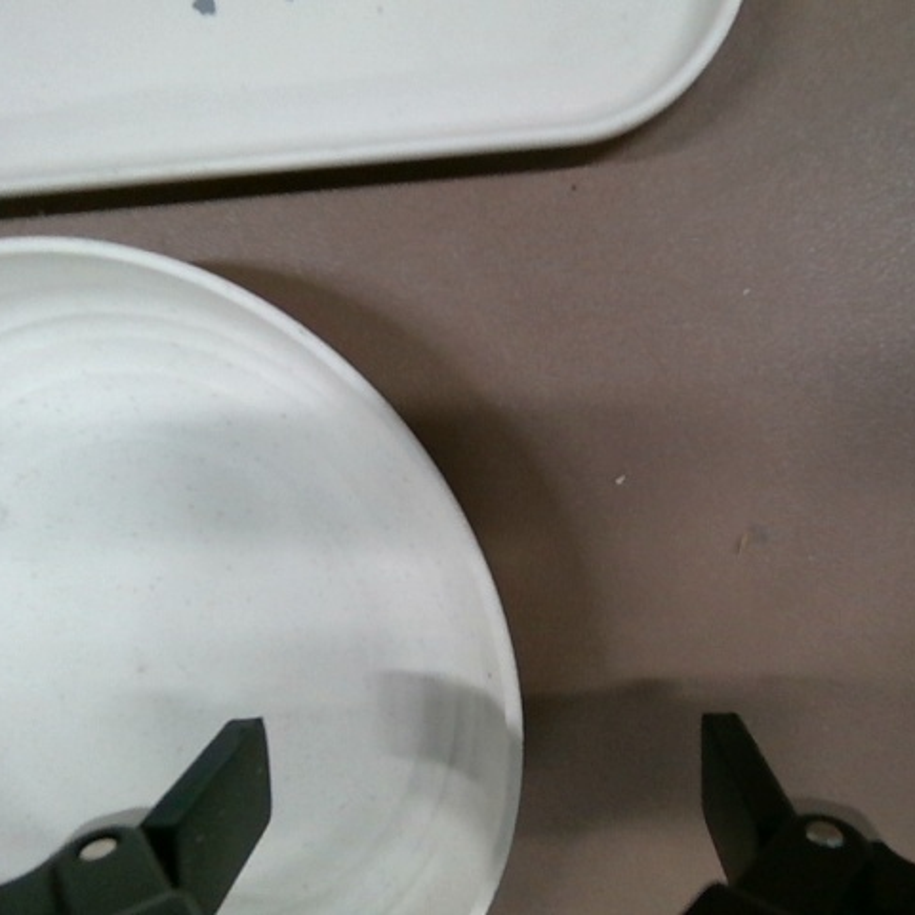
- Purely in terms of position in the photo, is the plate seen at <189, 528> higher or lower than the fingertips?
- The plate seen at <189, 528> is higher in the photo.
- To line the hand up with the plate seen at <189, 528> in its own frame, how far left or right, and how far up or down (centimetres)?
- It's 7.2 centimetres to the left and 4.2 centimetres up.
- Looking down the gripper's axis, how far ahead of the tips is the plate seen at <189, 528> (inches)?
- Close to 0.7 inches.
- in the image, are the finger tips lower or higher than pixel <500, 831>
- In the image, the finger tips appear higher than pixel <500, 831>.
